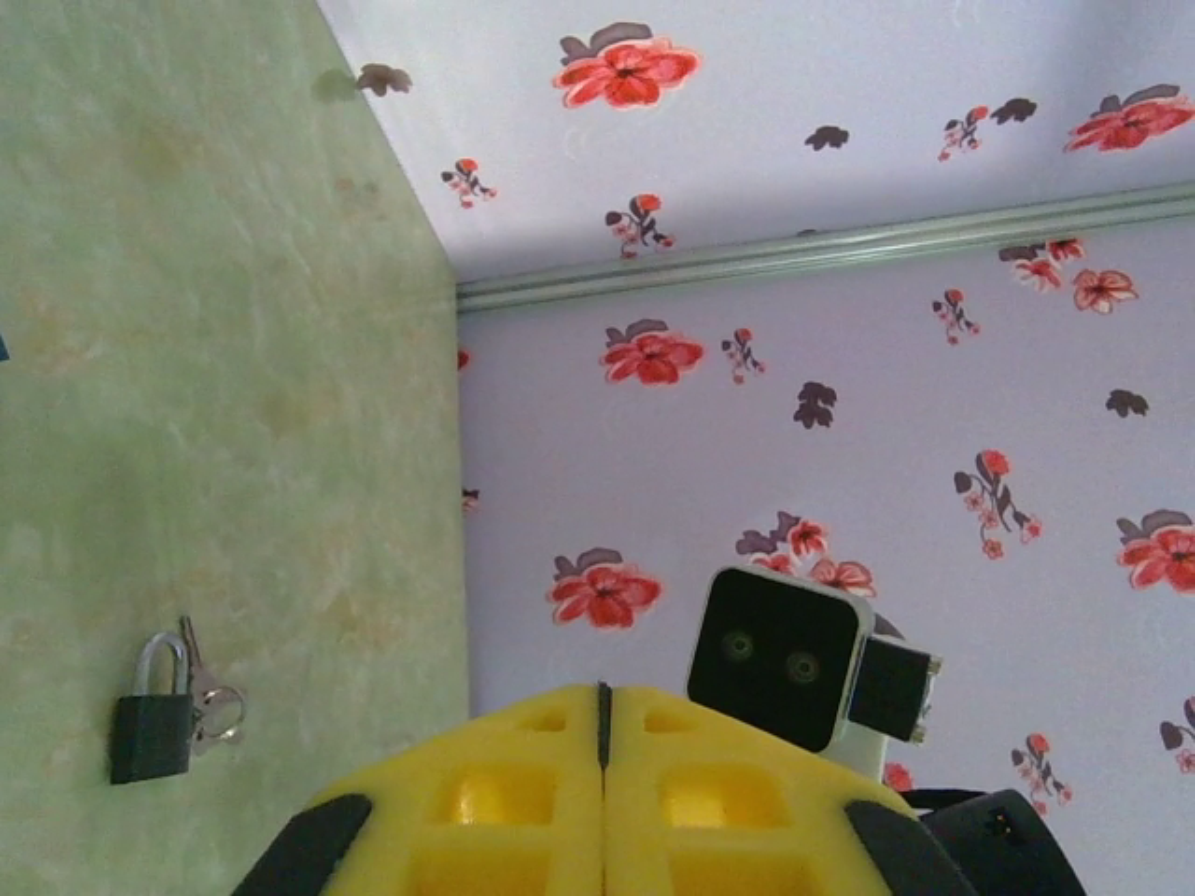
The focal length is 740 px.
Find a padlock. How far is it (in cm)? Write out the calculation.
Pixel: (152, 723)
Opposite edges: (152, 637), (152, 777)
Size in the image = 777 − 637 = 140 px
Real size ≈ 4.8 cm
Distance from the camera = focal length × real size / size in the image = 740 × 4.8 / 140 = 25.4 cm
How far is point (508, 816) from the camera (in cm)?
7.2
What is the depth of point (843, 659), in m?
0.19
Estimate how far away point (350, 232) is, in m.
0.53
